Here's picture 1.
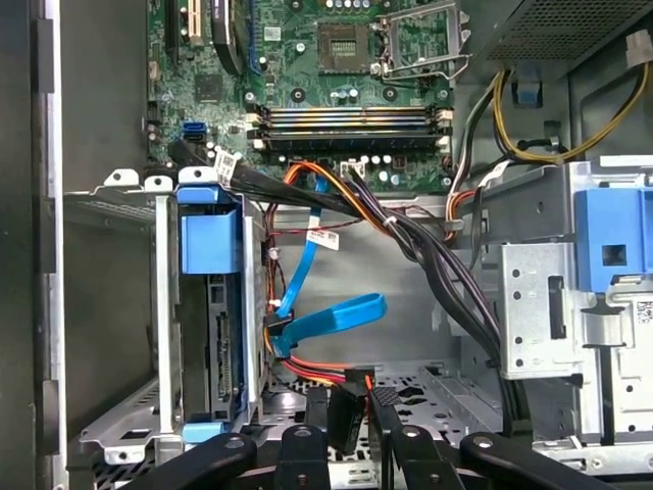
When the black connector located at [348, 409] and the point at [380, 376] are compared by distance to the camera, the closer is the black connector located at [348, 409].
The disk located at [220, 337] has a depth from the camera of 0.185 metres.
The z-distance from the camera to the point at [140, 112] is 0.301 metres.
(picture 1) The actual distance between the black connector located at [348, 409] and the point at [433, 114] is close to 0.242 metres.
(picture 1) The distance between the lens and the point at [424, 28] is 0.330 metres.
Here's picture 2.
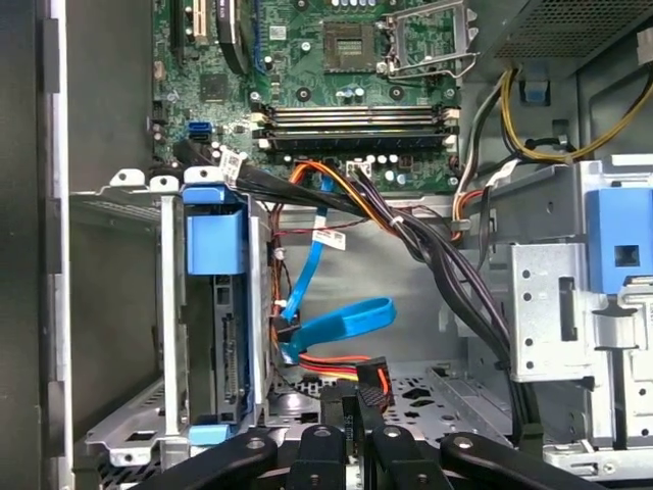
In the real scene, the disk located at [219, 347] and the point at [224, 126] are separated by 0.201 metres, point to point.
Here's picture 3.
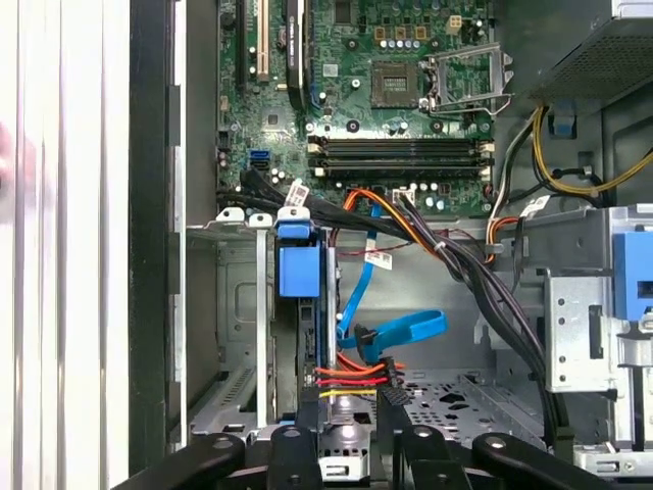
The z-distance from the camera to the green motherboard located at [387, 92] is 0.360 metres.
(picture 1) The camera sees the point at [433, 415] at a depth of 0.244 metres.
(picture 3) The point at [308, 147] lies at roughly 0.342 metres from the camera.
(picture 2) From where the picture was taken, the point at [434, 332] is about 0.339 metres away.
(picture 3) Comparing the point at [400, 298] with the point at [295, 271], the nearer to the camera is the point at [295, 271].
